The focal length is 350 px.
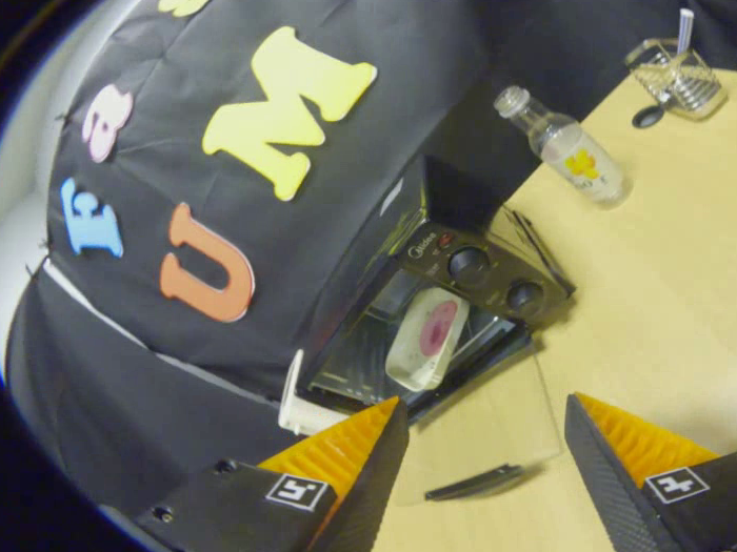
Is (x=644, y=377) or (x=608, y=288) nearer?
(x=644, y=377)

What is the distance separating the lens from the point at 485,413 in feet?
1.162

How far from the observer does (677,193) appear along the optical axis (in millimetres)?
223

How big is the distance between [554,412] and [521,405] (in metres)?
0.048

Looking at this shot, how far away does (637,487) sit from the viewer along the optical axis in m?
0.050

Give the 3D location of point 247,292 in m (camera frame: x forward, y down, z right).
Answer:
(0.849, 0.049, -0.323)

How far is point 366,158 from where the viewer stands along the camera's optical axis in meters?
0.642

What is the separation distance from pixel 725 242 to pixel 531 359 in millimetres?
247

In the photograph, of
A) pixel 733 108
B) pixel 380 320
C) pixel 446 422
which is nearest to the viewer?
pixel 733 108

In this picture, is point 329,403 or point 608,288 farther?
point 329,403

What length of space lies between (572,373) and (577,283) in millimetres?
116

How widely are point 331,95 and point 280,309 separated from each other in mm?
583

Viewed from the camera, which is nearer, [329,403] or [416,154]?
[329,403]

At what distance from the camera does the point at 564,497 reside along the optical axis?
19.6 centimetres

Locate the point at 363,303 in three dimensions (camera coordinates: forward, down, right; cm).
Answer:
(32.8, 3.0, -0.5)

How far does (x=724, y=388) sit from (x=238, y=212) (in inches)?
34.40

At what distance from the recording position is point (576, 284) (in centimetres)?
31.3

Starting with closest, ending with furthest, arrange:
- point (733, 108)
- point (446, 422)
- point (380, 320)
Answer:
point (733, 108)
point (446, 422)
point (380, 320)

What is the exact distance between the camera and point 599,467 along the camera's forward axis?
0.072m

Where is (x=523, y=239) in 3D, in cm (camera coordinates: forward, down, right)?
(33.9, -4.7, 16.8)

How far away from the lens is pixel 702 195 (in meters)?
0.191

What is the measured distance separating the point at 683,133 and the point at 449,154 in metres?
0.428

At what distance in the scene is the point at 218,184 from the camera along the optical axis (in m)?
0.731
